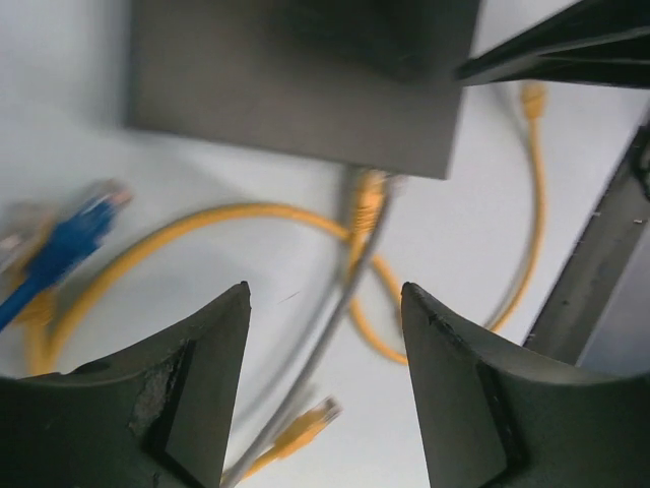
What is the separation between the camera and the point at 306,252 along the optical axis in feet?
0.678

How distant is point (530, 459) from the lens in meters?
0.061

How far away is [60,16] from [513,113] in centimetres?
25.5

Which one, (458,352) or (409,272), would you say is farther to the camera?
(409,272)

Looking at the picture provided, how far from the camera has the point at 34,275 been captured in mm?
137

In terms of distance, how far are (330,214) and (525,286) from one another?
0.691ft

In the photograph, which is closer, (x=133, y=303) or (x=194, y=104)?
(x=194, y=104)

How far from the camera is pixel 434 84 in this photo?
0.629 ft

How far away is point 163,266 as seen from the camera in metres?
0.170

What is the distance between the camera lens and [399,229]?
9.33 inches

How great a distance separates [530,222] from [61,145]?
0.310 meters

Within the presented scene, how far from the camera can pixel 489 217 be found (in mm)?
283

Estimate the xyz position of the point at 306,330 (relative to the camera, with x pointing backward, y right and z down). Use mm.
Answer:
(-220, -12, 46)

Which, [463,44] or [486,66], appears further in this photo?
[463,44]

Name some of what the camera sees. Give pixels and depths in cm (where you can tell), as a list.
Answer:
- orange plug (370, 195): 20.3 cm
- blue plug (76, 236): 14.2 cm
- thin grey cable (325, 336)

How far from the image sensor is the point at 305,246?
0.673 feet

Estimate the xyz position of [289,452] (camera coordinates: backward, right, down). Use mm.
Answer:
(-232, -23, 121)

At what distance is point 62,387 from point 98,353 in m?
0.137
